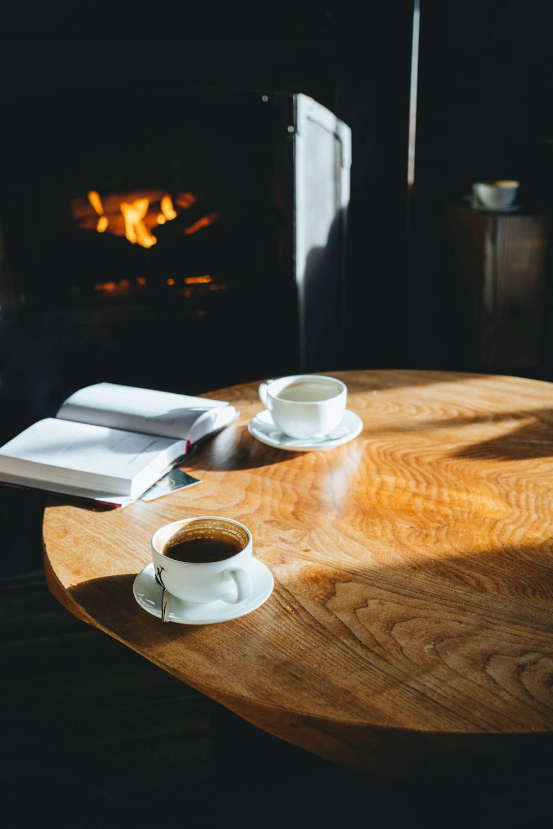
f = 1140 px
Of the second white cup near (305,403) and the white saucer near (199,610), the camera is closer to the white saucer.
Of the black coffee in cup near (203,545) and the book page near (147,411), the camera is closer to the black coffee in cup.
The estimated length of the black coffee in cup near (203,545) is 0.08 m.
